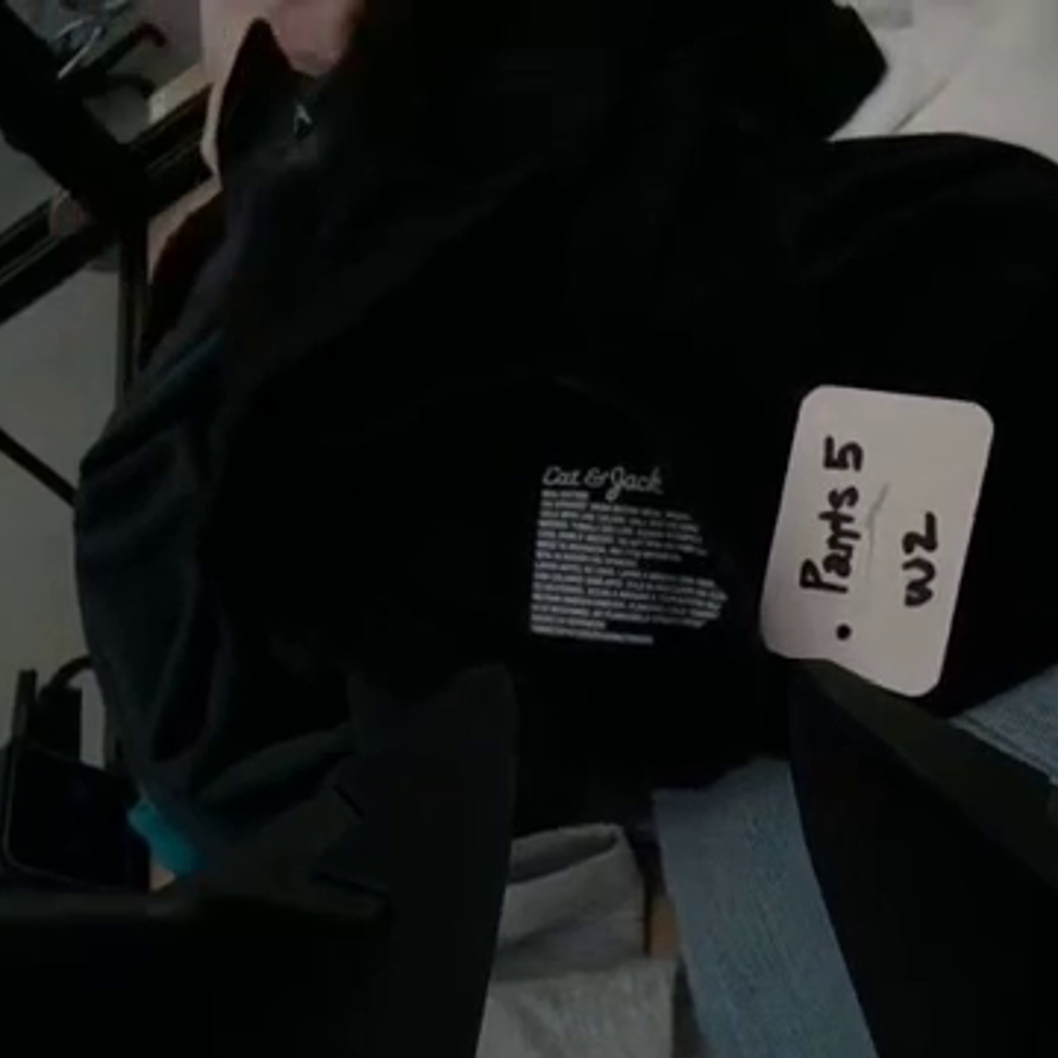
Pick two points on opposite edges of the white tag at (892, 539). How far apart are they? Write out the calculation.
True span ~ 3.3 cm
Endpoints: (780, 515), (964, 555)
Span in the image = sqrt((964 - 780)**2 + (555 - 515)**2) = 188 px
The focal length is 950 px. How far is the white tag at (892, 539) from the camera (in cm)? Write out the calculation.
Distance from the camera = focal length * true span / span in the image = 950 * 3.3 / 188 = 16.7 cm
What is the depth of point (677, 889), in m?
0.211
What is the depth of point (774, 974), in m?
0.196
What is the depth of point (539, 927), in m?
0.222
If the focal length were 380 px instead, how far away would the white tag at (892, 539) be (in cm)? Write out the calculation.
Distance from the camera = focal length * true span / span in the image = 380 * 3.3 / 188 = 6.7 cm
